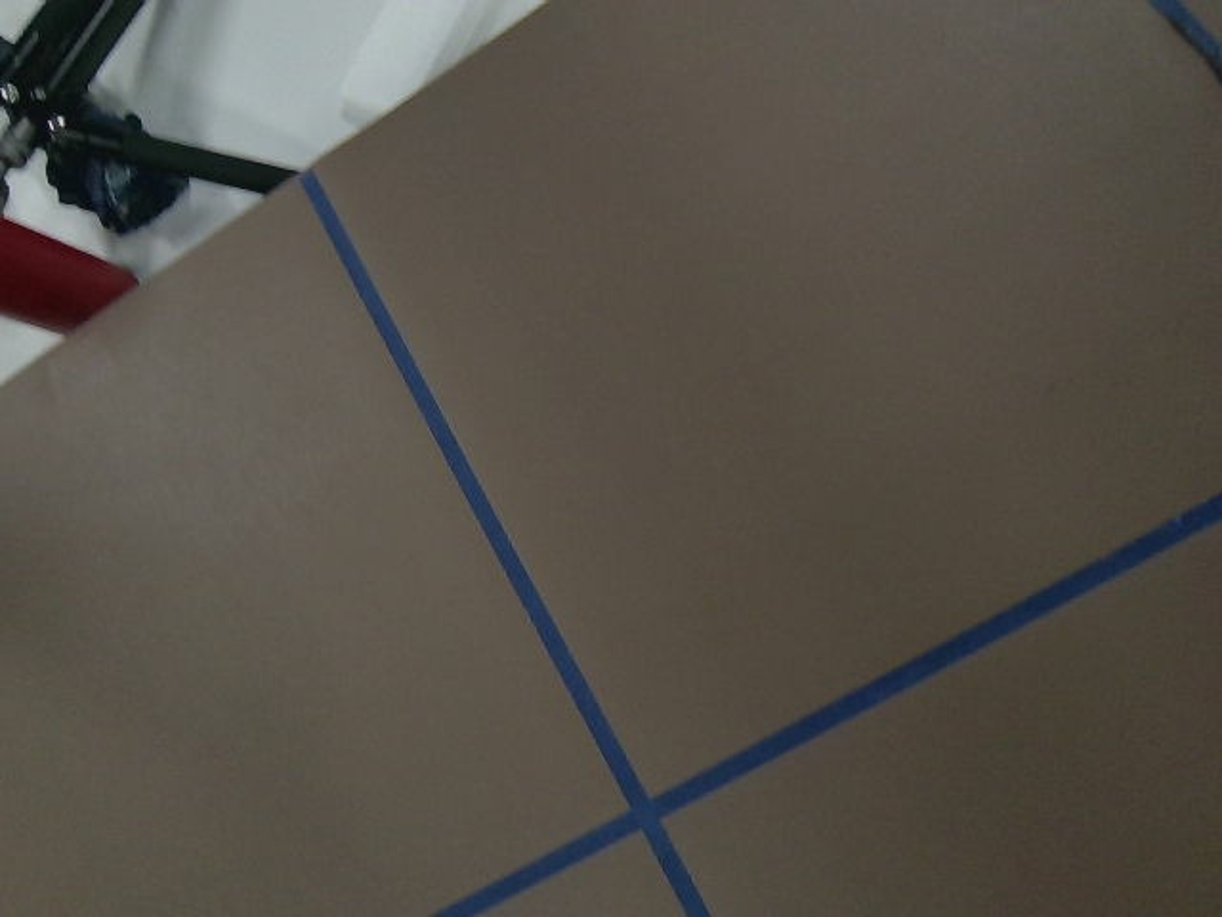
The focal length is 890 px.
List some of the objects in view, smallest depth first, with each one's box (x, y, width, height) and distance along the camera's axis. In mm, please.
1. red cylindrical object: [0, 220, 137, 112], 564 mm
2. black metal stand: [0, 0, 294, 208], 595 mm
3. dark blue crumpled object: [46, 99, 143, 136], 601 mm

